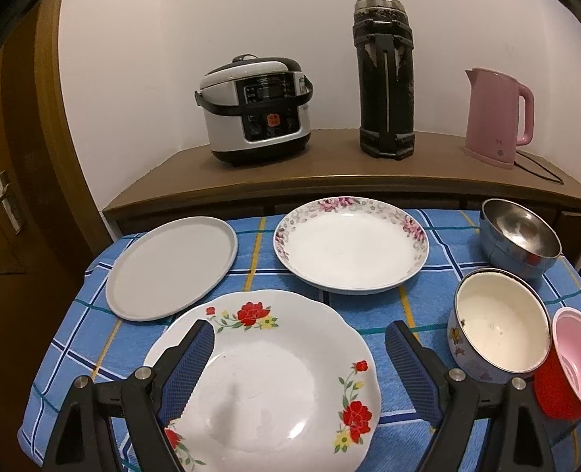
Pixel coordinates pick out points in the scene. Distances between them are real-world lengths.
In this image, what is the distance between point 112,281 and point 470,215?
55.5 cm

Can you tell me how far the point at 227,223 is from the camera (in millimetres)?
367

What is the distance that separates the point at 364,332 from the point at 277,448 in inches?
4.74

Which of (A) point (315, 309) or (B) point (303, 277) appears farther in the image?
(B) point (303, 277)

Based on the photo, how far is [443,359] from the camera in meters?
0.153

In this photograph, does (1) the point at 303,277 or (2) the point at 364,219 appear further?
(2) the point at 364,219

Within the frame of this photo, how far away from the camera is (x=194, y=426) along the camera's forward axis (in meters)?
0.125

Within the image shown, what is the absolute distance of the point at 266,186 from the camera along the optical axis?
0.372 metres

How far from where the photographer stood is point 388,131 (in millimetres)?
378

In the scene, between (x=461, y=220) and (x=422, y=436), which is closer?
(x=422, y=436)

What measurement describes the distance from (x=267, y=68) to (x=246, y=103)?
73 millimetres

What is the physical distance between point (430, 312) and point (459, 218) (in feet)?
0.668

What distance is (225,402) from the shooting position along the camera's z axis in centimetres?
14.6

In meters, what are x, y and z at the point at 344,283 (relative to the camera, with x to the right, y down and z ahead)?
(0.054, 0.047, 0.237)

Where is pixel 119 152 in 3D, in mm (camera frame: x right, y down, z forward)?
(-410, -209, 457)

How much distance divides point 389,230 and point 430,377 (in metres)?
0.249

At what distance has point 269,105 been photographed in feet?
1.220

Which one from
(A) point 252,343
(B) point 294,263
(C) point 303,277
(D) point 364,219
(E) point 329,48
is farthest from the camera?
(E) point 329,48

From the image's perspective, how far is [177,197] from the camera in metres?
0.391

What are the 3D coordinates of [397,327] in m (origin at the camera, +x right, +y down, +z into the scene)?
(0.048, 0.040, 0.096)

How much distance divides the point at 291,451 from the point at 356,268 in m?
0.190

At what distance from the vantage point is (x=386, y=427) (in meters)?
0.120

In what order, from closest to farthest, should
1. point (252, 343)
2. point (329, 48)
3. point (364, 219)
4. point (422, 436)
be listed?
point (422, 436) → point (252, 343) → point (364, 219) → point (329, 48)
